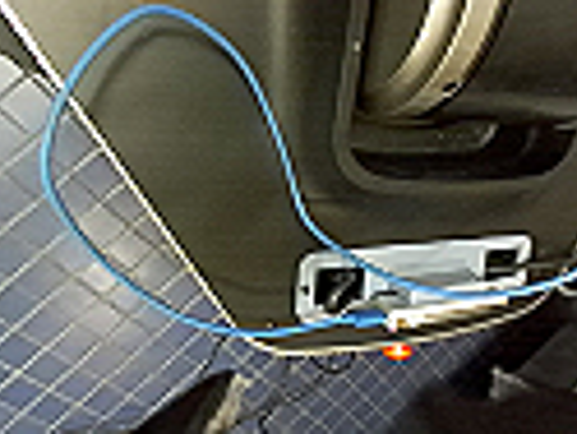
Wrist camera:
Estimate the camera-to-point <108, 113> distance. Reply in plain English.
About 0.215 metres.
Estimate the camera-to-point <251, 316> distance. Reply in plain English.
About 0.272 metres.
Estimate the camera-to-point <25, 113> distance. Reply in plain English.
About 0.480 metres.
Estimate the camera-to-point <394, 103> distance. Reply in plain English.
About 0.218 metres.
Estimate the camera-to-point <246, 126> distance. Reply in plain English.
About 0.243 metres.
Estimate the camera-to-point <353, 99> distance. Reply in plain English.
About 0.230 metres.
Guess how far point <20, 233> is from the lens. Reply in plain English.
Around 0.515 metres.
